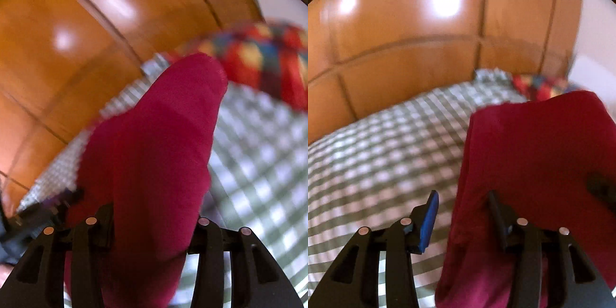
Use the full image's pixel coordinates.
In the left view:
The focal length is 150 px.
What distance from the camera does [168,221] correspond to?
2.53 inches

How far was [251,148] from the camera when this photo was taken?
0.454ft

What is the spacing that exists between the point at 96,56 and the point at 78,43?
0.229 ft

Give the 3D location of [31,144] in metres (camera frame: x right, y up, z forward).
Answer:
(-0.440, 0.039, 0.397)

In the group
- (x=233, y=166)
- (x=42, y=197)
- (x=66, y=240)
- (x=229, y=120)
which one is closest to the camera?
(x=66, y=240)

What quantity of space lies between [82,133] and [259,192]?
412 mm

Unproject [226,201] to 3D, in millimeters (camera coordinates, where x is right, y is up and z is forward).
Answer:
(71, -46, 127)

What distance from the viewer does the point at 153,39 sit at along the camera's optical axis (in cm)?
34.4

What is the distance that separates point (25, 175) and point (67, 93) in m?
0.417

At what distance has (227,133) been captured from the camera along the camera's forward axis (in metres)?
0.167

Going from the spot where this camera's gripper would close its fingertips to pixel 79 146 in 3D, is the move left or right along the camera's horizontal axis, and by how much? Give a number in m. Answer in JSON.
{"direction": "left", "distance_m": 0.188}

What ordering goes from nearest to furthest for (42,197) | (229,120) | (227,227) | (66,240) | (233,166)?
(66,240) → (227,227) → (233,166) → (229,120) → (42,197)

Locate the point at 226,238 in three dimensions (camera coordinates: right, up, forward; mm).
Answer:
(41, -46, 65)

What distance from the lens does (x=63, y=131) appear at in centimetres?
42.7

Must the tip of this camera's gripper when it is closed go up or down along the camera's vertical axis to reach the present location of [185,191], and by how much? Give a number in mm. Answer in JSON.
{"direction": "up", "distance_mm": 22}

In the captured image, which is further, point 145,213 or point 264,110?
point 264,110

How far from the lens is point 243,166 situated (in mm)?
133

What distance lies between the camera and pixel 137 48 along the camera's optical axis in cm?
35.2

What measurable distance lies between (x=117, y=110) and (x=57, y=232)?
0.308m

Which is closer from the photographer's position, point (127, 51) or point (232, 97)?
point (232, 97)

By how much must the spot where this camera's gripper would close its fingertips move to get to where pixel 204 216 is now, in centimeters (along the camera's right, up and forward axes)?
(5.6, -2.0, 0.3)

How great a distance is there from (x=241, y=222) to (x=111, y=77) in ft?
1.476

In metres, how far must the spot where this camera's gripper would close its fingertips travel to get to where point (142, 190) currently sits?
0.059

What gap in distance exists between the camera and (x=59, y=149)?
460mm

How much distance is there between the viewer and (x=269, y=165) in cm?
11.6

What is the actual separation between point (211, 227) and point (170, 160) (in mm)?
44

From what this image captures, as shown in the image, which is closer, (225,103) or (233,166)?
(233,166)
